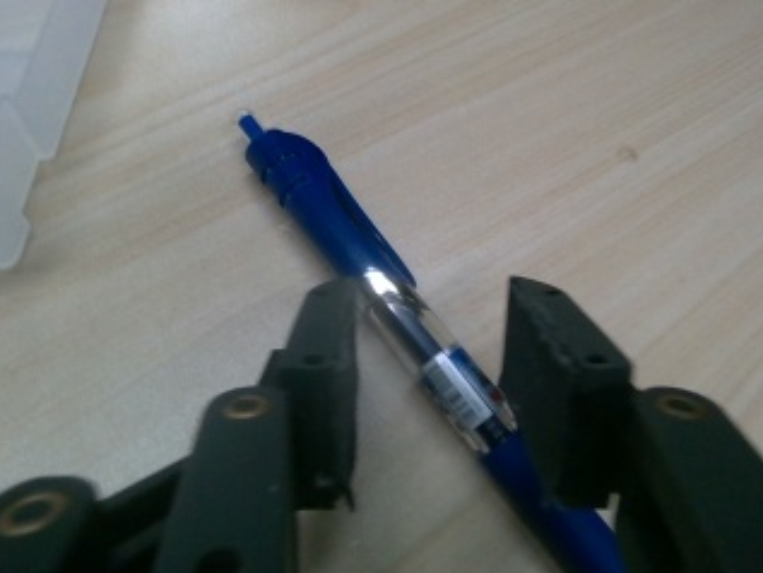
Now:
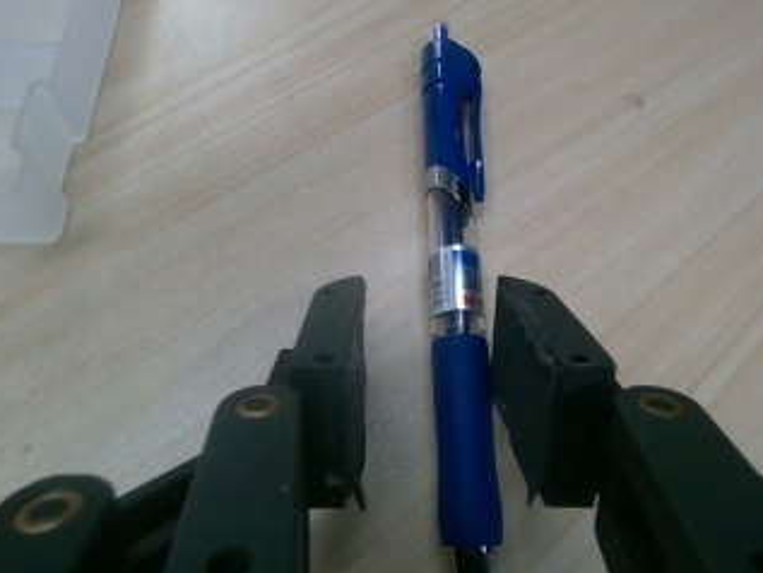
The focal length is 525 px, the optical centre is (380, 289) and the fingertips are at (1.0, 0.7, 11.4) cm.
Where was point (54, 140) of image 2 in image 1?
[17, 161]
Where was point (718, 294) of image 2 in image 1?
[701, 363]
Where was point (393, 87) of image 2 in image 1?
[385, 122]
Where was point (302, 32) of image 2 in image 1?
[294, 55]
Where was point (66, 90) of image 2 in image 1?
[34, 106]
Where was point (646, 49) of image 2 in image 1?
[642, 100]
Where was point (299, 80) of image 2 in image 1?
[288, 107]
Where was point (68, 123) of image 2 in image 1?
[35, 140]
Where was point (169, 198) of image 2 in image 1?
[142, 226]
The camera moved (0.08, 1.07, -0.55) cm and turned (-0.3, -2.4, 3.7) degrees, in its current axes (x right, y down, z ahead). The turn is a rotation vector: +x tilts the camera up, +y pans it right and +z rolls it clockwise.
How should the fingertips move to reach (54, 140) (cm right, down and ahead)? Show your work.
Match in image 1: (17, 161)
Lens distortion: small
Corrected for the turn = (17, 161) rotated by (0.3, 2.4, -3.7) degrees = (41, 184)
Disparity in y = 184 - 140 = 44 px
Pixels from centre = 184 - 289 = -105 px
Depth = (focal length * move down - pixels from centre * move ahead) / disparity = (525 * 1.07 - (-105) * (-0.55)) / 44 = (561.75 - 57.75) / 44 = 504 / 44 = 11.5 cm
Right of the camera = (x - centre x) * depth / focal length = (54 - 380) * 11.5 / 525 = -7.1 cm
Down from the camera = (y - centre y) * depth / focal length = (140 - 289) * 11.5 / 525 = -3.3 cm
From the fingertips = (right, down, depth) - fingertips = (-7.1, -3.3, 11.5) - (1.0, 0.7, 11.4) = (-8.1, -4.0, 0.1) cm
Would the fingertips close on that exact spot? no
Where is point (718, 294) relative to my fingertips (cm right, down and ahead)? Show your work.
Match in image 1: (701, 363)
Lens distortion: small
Corrected for the turn = (701, 363) rotated by (0.3, 2.4, -3.7) degrees = (736, 340)
Disparity in y = 340 - 294 = 46 px
Pixels from centre = 340 - 289 = 51 px
Depth = (focal length * move down - pixels from centre * move ahead) / disparity = (525 * 1.07 - 51 * (-0.55)) / 46 = (561.75 - (-28.05)) / 46 = 589.8 / 46 = 12.8 cm
Right of the camera = (x - centre x) * depth / focal length = (718 - 380) * 12.8 / 525 = 8.2 cm
Down from the camera = (y - centre y) * depth / focal length = (294 - 289) * 12.8 / 525 = 0.1 cm
From the fingertips = (right, down, depth) - fingertips = (8.2, 0.1, 12.8) - (1.0, 0.7, 11.4) = (7.2, -0.6, 1.4) cm
Would the fingertips close on that exact spot? no
